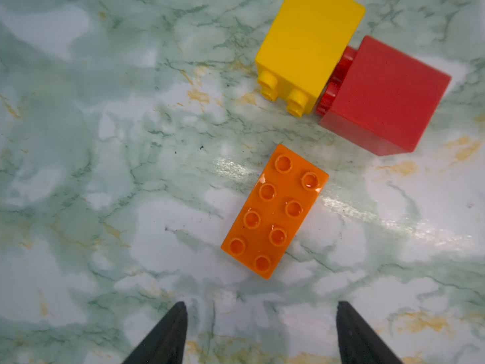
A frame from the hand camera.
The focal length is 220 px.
Q1. How wide do my fingers need to spread to hold the orange flat brick? Reply in plain English.
A1. About 3.2 centimeters, judging by the image.

Q2. Give an estimate of the overall length of the orange flat brick. Reply in plain English.
A2. 6.4 centimeters.

Q3. Estimate the distance from the camera to the orange flat brick. Reply in plain English.
A3. Roughly 12.3 centimeters.

Q4. Please report the distance between the lens and the table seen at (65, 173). Reply in plain English.
A4. About 14.3 centimeters from the camera.

